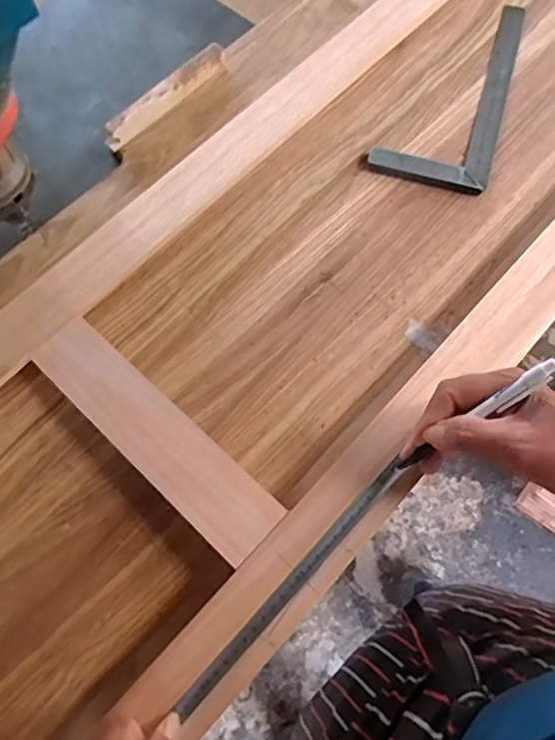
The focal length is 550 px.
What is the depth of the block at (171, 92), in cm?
64.3
